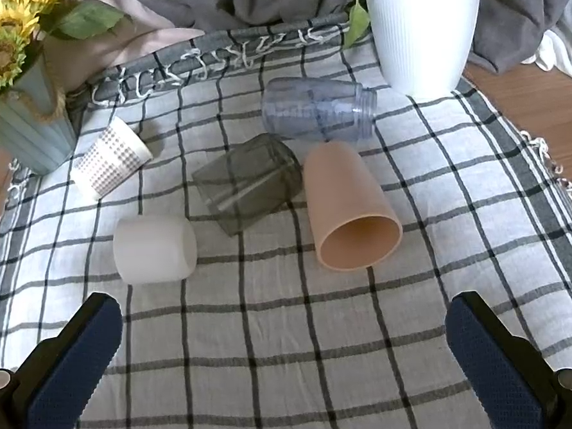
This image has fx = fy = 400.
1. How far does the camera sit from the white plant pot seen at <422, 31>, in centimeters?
39.2 centimeters
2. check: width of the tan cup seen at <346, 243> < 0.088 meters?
yes
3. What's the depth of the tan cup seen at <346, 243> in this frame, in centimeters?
34.9 centimeters
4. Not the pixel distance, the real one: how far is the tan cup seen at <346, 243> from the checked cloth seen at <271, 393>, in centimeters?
14.7 centimeters
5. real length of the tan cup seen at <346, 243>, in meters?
0.119 meters
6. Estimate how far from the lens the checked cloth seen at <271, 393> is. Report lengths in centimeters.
28.7 centimeters
